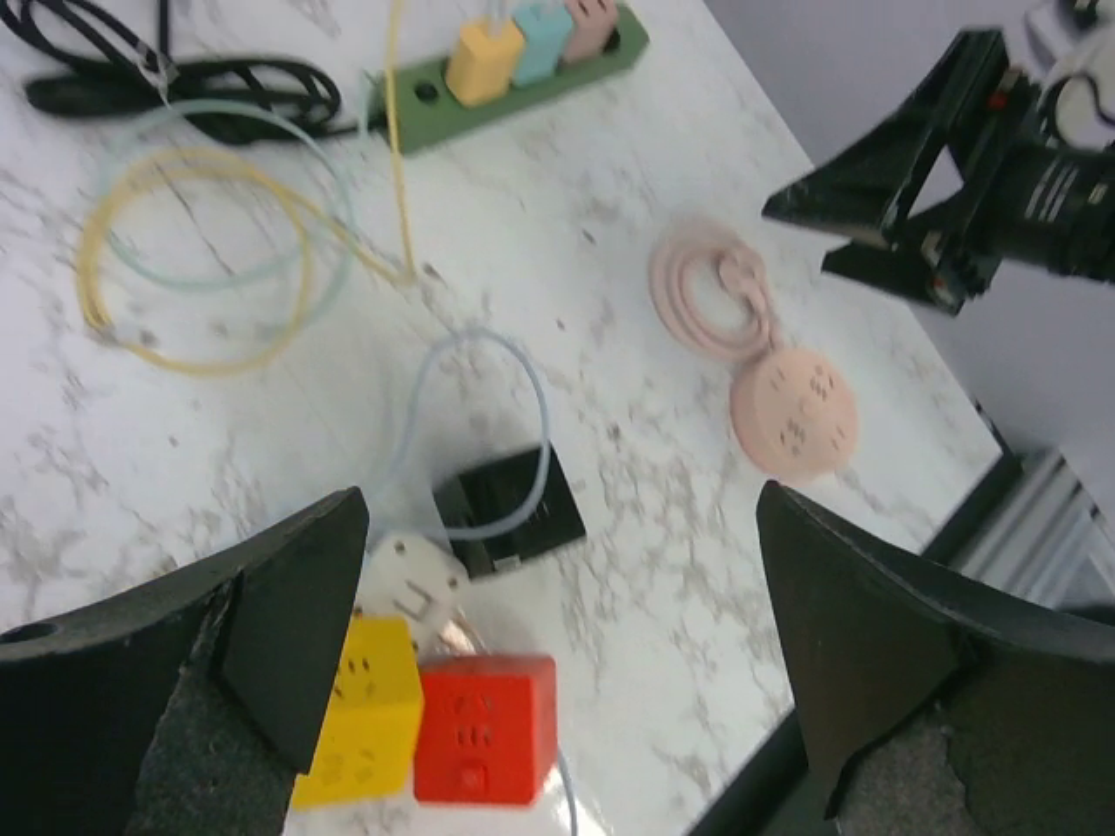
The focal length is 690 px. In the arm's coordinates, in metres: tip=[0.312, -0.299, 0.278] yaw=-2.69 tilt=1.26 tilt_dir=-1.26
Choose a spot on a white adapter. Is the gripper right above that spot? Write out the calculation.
White adapter: pixel (412, 582)
Where the gripper would land: (383, 607)
Error right in the image: about 0.014 m
Error up in the image: about 0.013 m
Image right, in the arm's axes = (cos(yaw), sin(yaw)) = (cos(-2.69), sin(-2.69)) = (-0.900, -0.436)
Image up, in the arm's axes = (-sin(yaw), cos(yaw)) = (0.436, -0.900)
Move = error right * image right + error up * image up = 0.014 * (-0.900, -0.436) + 0.013 * (0.436, -0.900) = (-0.007, -0.018) m
Target = tip + move = (0.312, -0.299) + (-0.007, -0.018) = (0.305, -0.317) m
Distance to move = sqrt((-0.007)^2 + (-0.018)^2) = 0.019 m
Lined up (within 0.02 m)? 0.019 < 0.02, so yes
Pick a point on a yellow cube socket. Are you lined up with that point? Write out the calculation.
Yellow cube socket: pixel (485, 60)
Where the gripper would land: (383, 607)
Error right in the image: about 0.023 m
Error up in the image: about 0.328 m
Image right, in the arm's axes = (cos(yaw), sin(yaw)) = (cos(-2.69), sin(-2.69)) = (-0.900, -0.436)
Image up, in the arm's axes = (-sin(yaw), cos(yaw)) = (0.436, -0.900)
Move = error right * image right + error up * image up = 0.023 * (-0.900, -0.436) + 0.328 * (0.436, -0.900) = (0.122, -0.305) m
Target = tip + move = (0.312, -0.299) + (0.122, -0.305) = (0.434, -0.604) m
Distance to move = sqrt(0.122^2 + (-0.305)^2) = 0.328 m
Lined up (within 0.02 m)? 0.328 >= 0.02, so no
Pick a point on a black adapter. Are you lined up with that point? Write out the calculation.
Black adapter: pixel (481, 495)
Where the gripper would land: (383, 607)
Error right in the image: about 0.040 m
Error up in the image: about 0.055 m
Image right, in the arm's axes = (cos(yaw), sin(yaw)) = (cos(-2.69), sin(-2.69)) = (-0.900, -0.436)
Image up, in the arm's axes = (-sin(yaw), cos(yaw)) = (0.436, -0.900)
Move = error right * image right + error up * image up = 0.040 * (-0.900, -0.436) + 0.055 * (0.436, -0.900) = (-0.012, -0.067) m
Target = tip + move = (0.312, -0.299) + (-0.012, -0.067) = (0.300, -0.366) m
Distance to move = sqrt((-0.012)^2 + (-0.067)^2) = 0.068 m
Lined up (within 0.02 m)? 0.068 >= 0.02, so no
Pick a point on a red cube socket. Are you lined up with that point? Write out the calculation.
Red cube socket: pixel (490, 721)
Where the gripper would land: (383, 607)
Error right in the image: about 0.045 m
Error up in the image: about -0.055 m
Image right, in the arm's axes = (cos(yaw), sin(yaw)) = (cos(-2.69), sin(-2.69)) = (-0.900, -0.436)
Image up, in the arm's axes = (-sin(yaw), cos(yaw)) = (0.436, -0.900)
Move = error right * image right + error up * image up = 0.045 * (-0.900, -0.436) + (-0.055) * (0.436, -0.900) = (-0.064, 0.030) m
Target = tip + move = (0.312, -0.299) + (-0.064, 0.030) = (0.248, -0.269) m
Distance to move = sqrt((-0.064)^2 + 0.030^2) = 0.071 m
Lined up (within 0.02 m)? 0.071 >= 0.02, so no
